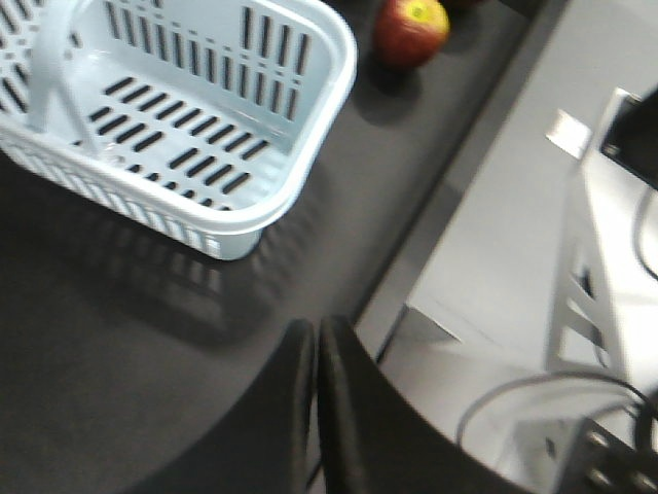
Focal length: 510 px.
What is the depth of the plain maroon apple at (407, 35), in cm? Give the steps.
Real size ≈ 7.3 cm
Edge pixels: (373, 35), (447, 35)
Apparent size = 447 − 373 = 74 px
Depth = focal length × real size / apparent size = 510 × 7.3 / 74 = 50.3 cm
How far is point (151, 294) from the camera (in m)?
0.432
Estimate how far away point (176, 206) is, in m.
0.307
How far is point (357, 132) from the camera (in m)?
0.526
